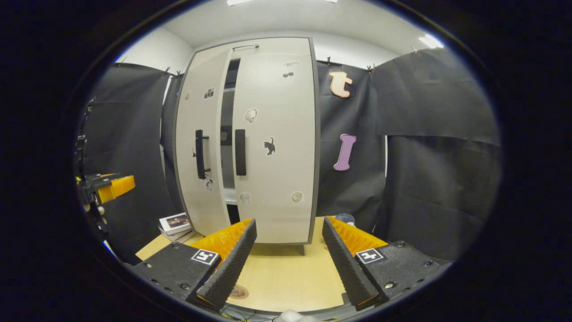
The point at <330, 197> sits 42.3 inches from the camera.
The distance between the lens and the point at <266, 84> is 15.6 inches.
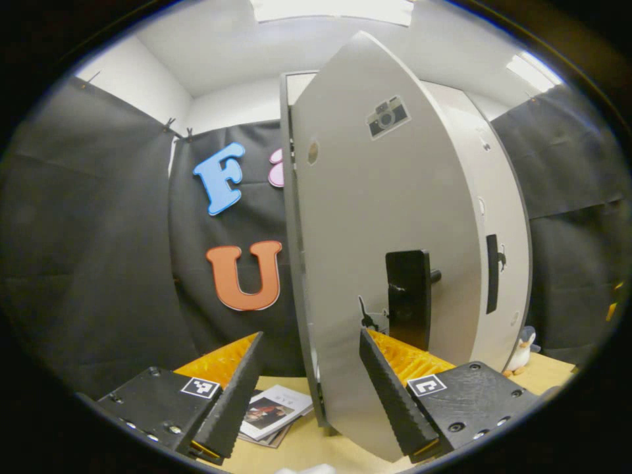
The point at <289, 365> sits 30.8 inches from the camera.
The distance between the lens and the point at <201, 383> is 2.3 inches.
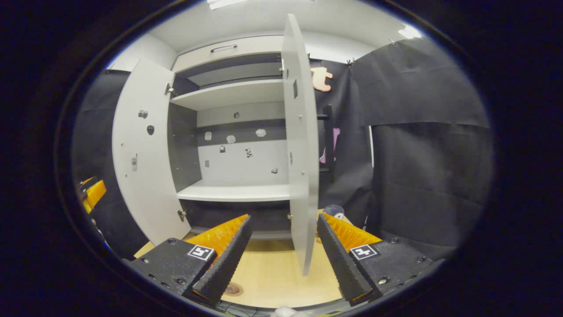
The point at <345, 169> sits 41.8 inches from the camera.
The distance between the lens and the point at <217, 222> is 23.8 inches.
